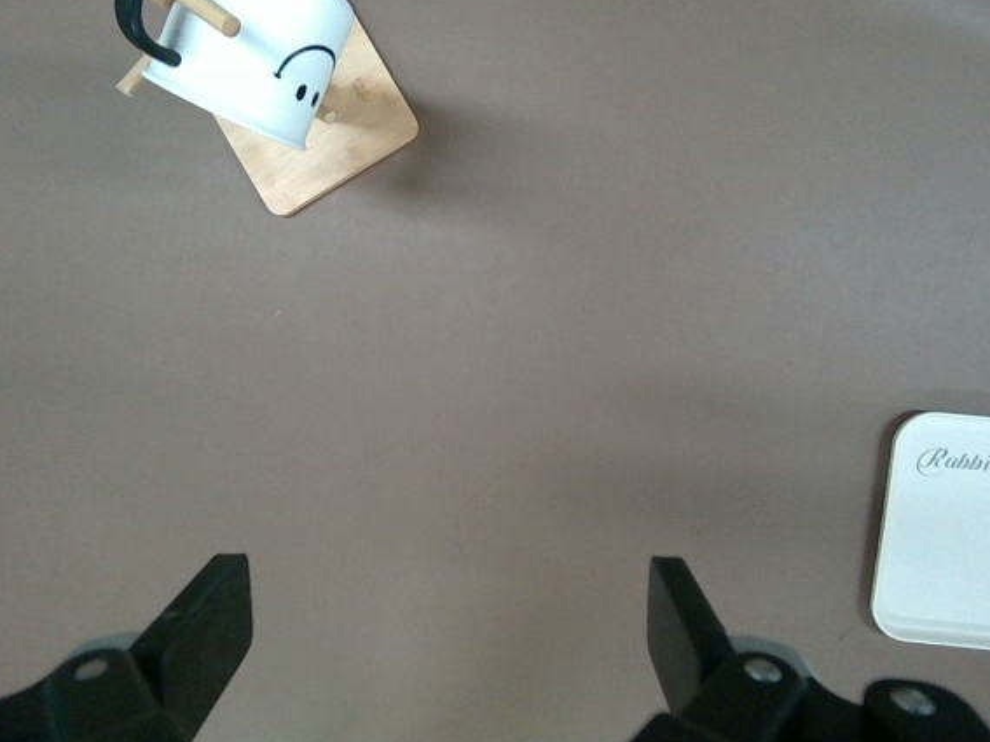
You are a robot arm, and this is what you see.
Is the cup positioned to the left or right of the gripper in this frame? left
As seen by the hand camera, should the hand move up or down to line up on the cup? up
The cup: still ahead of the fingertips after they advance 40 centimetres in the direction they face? no
